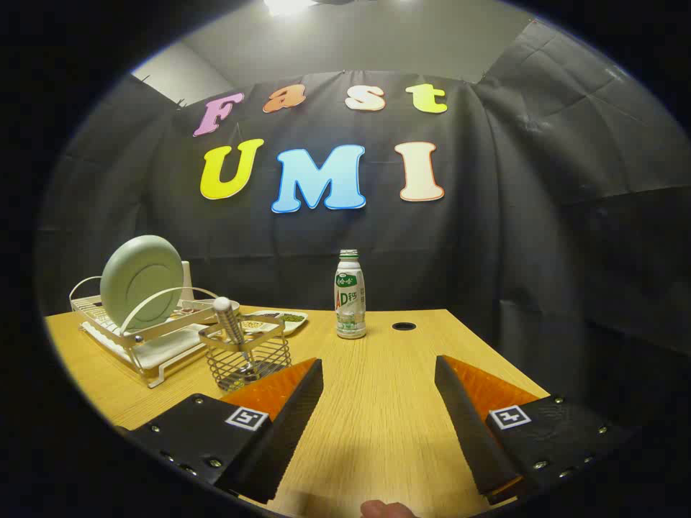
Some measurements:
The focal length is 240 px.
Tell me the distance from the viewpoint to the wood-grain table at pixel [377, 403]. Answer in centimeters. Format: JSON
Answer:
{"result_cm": 20.6}
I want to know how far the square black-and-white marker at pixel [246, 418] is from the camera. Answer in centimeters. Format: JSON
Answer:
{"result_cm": 6.5}
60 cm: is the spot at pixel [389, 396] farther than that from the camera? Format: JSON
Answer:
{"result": false}
